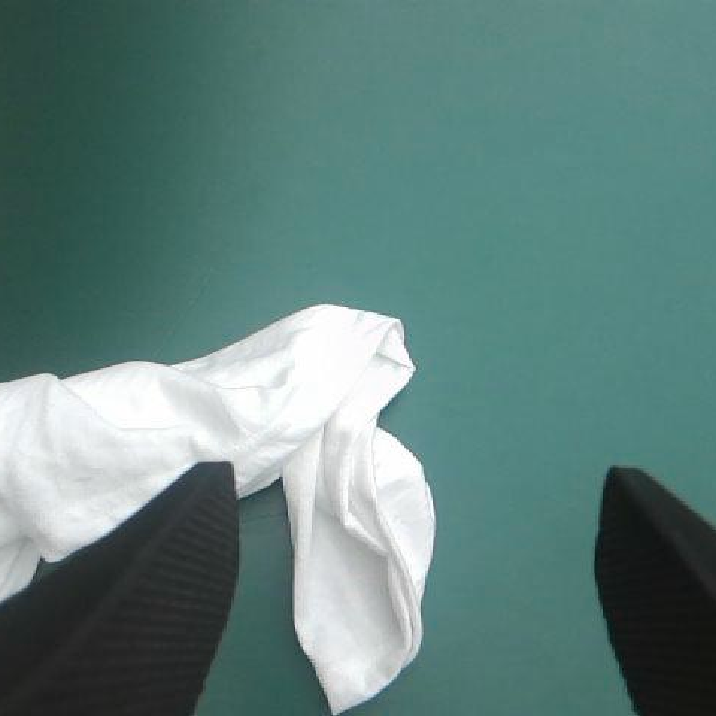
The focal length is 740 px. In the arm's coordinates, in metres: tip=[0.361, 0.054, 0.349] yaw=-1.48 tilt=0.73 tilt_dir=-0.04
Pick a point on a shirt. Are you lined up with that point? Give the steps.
Shirt: pixel (160, 419)
Where the gripper would land if lowered vertically: (350, 574)
Gap right in the image ≈ -0.092 m
Gap up in the image ≈ 0.064 m
Image right, in the arm's axes = (cos(yaw), sin(yaw)) = (cos(-1.48), sin(-1.48)) = (0.091, -0.996)
Image up, in the arm's axes = (-sin(yaw), cos(yaw)) = (0.996, 0.091)
Move = gap right × image right + gap up × image up = -0.092 × (0.091, -0.996) + 0.064 × (0.996, 0.091) = (0.055, 0.097) m
New position = tip + move = (0.361, 0.054) + (0.055, 0.097) = (0.416, 0.151) m
Distance to move = √(0.055² + 0.097²) = 0.112 m
Lined up (within 0.02 m)? 0.112 ≥ 0.02, so no
